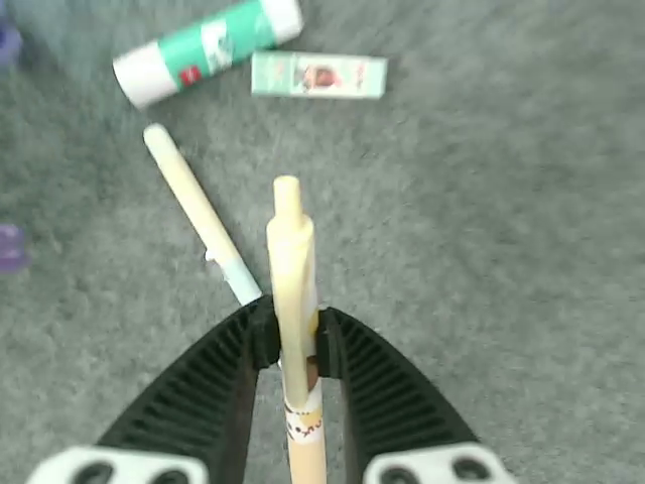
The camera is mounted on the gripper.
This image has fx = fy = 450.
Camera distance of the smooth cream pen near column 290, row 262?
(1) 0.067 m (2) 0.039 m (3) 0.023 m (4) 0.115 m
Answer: (4)
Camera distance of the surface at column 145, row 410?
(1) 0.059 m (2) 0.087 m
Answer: (2)
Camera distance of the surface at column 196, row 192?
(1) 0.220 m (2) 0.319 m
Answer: (1)
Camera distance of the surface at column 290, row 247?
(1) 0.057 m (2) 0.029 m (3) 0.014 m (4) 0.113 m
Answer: (4)
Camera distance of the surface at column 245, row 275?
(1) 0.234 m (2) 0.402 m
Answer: (1)
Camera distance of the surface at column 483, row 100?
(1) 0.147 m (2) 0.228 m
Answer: (2)
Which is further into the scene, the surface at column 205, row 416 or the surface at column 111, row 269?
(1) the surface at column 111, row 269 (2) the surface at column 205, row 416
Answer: (1)
